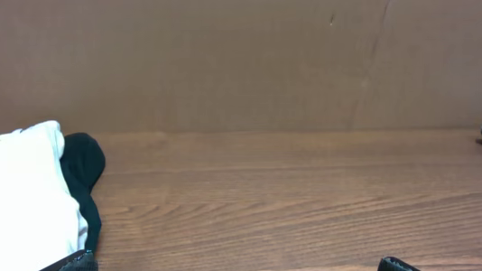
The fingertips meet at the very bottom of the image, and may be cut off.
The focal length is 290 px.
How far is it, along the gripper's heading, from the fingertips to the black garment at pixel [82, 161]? 33.2 cm or so.
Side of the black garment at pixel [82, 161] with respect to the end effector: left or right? Left for the black garment at pixel [82, 161].
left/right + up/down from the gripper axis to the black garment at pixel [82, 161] It's 24.1 cm left and 12.2 cm down in the gripper's frame.
